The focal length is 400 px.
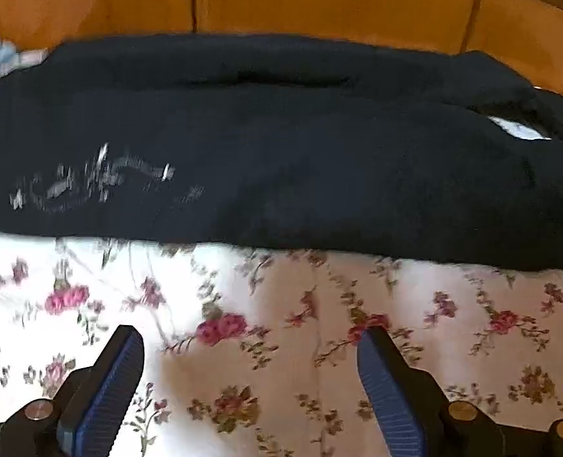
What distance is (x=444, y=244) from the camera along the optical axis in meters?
0.277

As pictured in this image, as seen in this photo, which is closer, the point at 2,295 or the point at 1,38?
the point at 2,295

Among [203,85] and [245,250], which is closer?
[245,250]

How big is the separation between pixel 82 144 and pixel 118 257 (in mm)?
125

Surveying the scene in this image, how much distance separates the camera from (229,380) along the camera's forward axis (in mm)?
203

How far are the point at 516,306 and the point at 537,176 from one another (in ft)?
0.500

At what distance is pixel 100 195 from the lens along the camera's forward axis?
27.0 cm

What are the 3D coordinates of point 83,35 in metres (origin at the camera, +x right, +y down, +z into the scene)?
(-0.301, -0.300, 0.504)

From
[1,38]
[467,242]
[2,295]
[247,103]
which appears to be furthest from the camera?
[1,38]

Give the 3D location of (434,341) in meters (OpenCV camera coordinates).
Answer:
(0.097, 0.071, 0.229)

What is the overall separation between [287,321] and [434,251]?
0.122m

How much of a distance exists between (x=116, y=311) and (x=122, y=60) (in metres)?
0.292

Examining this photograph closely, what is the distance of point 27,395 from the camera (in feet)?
0.577

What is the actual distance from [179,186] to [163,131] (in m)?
0.069

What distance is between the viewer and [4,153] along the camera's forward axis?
0.949 feet

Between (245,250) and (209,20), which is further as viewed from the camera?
(209,20)

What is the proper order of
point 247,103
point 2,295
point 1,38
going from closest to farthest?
point 2,295, point 247,103, point 1,38

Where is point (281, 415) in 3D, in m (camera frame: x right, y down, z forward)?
(0.001, 0.099, 0.193)

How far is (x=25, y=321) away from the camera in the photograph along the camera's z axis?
20.5cm

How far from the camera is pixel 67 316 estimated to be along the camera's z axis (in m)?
0.213

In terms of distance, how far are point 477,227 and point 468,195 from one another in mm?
32

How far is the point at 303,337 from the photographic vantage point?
8.83 inches

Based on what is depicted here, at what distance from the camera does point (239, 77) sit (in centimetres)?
37.6
